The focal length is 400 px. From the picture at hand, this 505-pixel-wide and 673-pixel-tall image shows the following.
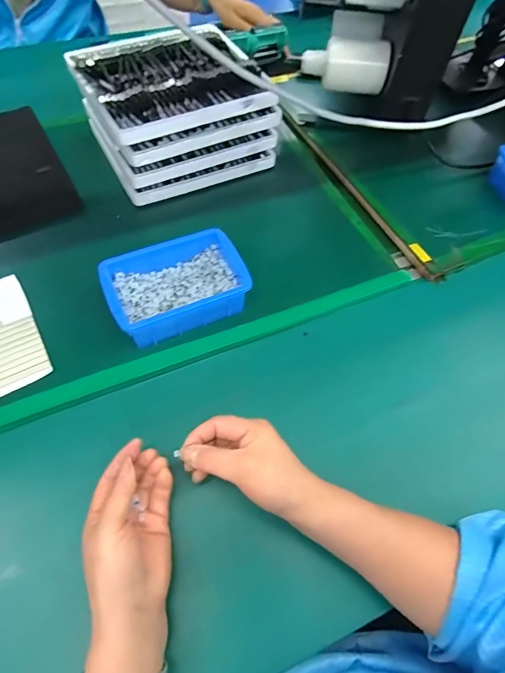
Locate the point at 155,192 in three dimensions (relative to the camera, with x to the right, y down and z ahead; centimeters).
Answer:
(-13.3, -19.9, 54.9)

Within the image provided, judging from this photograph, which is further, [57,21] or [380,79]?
[57,21]

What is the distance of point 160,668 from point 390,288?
0.46 m

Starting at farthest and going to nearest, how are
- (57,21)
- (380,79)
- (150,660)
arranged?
(57,21) > (380,79) > (150,660)

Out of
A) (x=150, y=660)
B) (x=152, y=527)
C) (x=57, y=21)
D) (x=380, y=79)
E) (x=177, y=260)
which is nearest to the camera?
(x=150, y=660)

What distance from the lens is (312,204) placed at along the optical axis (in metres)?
0.59

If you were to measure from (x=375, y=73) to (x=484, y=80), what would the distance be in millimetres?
280

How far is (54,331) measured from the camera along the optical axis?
0.45m

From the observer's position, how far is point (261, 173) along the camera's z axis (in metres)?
0.62

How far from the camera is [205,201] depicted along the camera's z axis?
0.59m

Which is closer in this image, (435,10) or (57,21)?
(435,10)

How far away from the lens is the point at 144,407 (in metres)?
0.49

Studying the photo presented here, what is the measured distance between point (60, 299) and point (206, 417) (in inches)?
9.20

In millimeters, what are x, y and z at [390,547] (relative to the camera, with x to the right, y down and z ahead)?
(109, 167, 316)

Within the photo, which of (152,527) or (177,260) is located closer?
(152,527)

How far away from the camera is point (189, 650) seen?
36.8cm

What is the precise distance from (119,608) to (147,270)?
1.073 feet

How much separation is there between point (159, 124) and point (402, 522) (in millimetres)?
501

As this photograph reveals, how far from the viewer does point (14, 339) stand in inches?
17.29

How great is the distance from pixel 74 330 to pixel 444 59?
2.055ft

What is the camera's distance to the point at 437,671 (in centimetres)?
34.4

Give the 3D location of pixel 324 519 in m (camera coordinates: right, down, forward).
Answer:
(0.058, 0.148, 0.323)

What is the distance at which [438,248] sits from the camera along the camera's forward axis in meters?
0.54
